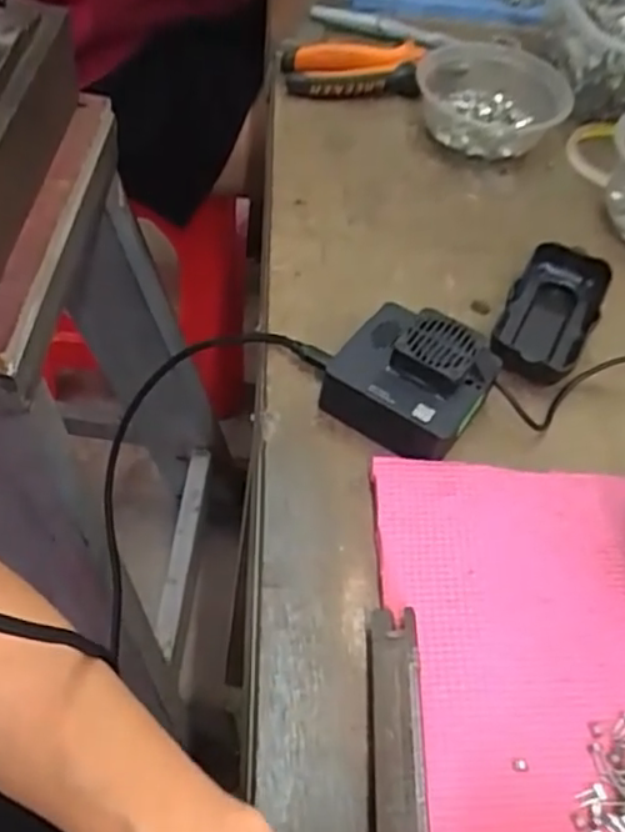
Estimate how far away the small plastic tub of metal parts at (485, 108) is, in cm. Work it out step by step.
Edge pixels: (421, 101), (574, 101)
Actual span ≈ 11.9 cm
Span in pixels = 574 - 421 = 153 px
Focal length ≈ 780 px
Distance = focal length * actual span / span in pixels = 780 * 11.9 / 153 = 60.7 cm
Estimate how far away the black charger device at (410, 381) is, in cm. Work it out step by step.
Edge pixels: (348, 340), (474, 415)
Actual span ≈ 8.2 cm
Span in pixels = sqrt((474 - 348)^2 + (415 - 340)^2) = 147 px
Distance = focal length * actual span / span in pixels = 780 * 8.2 / 147 = 43.5 cm
